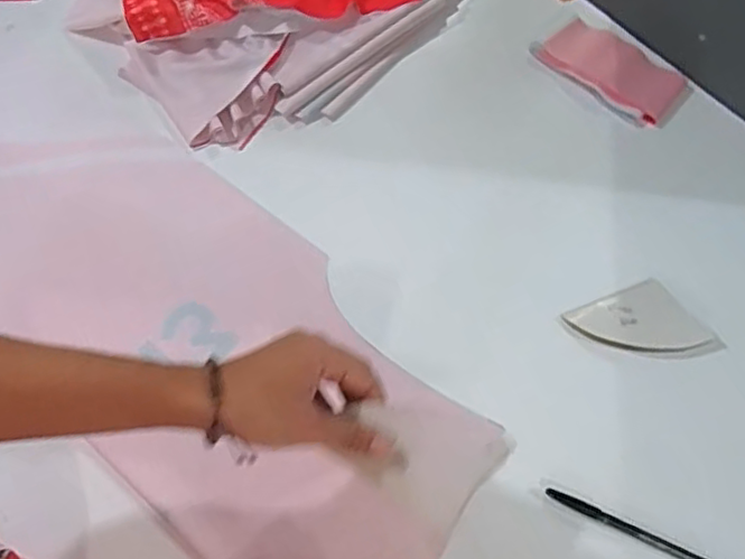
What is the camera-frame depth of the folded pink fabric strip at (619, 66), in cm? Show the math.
Edges: (554, 32), (675, 110)
Actual size parallel to the image plane ≈ 15.0 cm
Size in pixels = √((675 − 554)² + (110 − 32)²) = 144 px
Focal length ≈ 680 px
Distance = focal length × actual size / size in pixels = 680 × 15.0 / 144 = 70.8 cm
